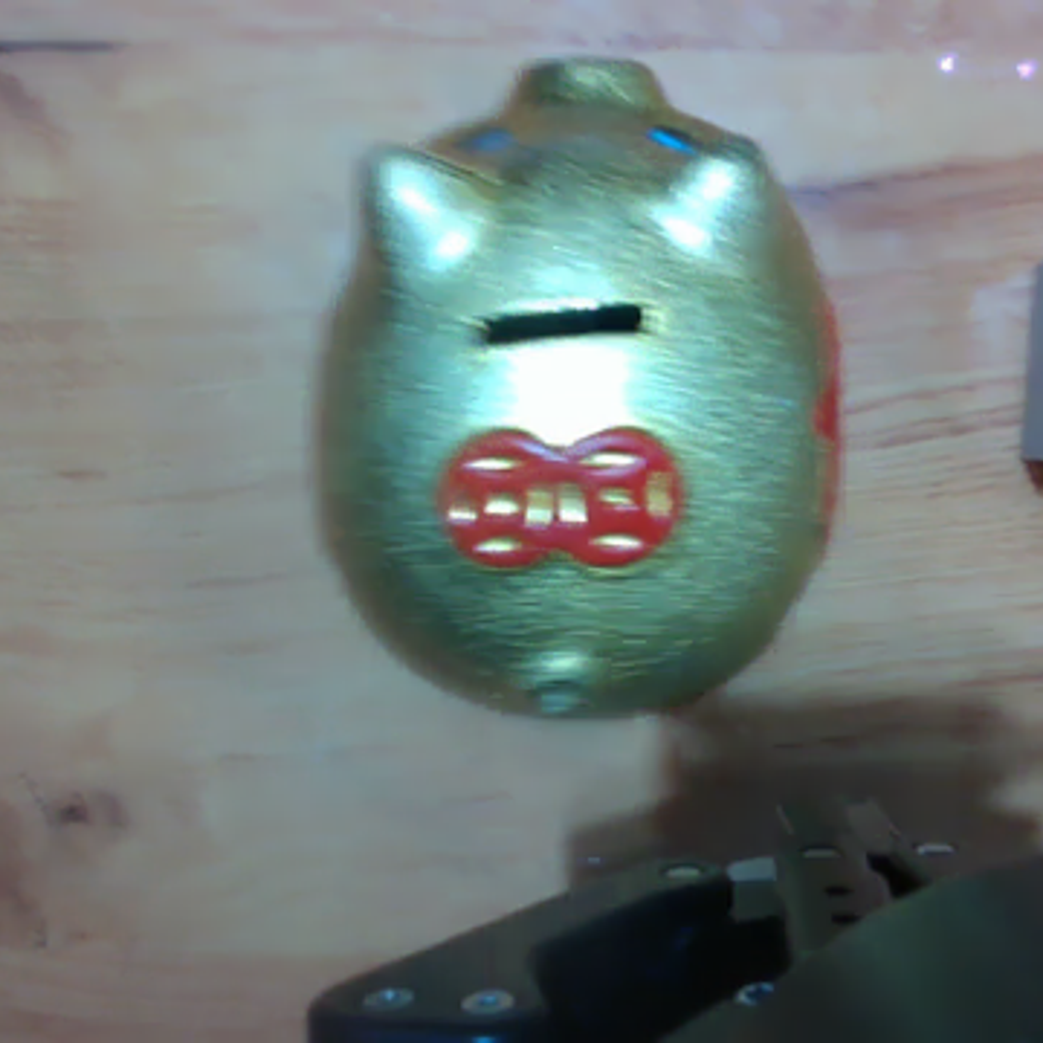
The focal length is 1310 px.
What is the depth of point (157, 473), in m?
0.396
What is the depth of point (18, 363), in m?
0.396
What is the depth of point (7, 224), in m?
0.394
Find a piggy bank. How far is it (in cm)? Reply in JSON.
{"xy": [577, 395], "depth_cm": 27.0}
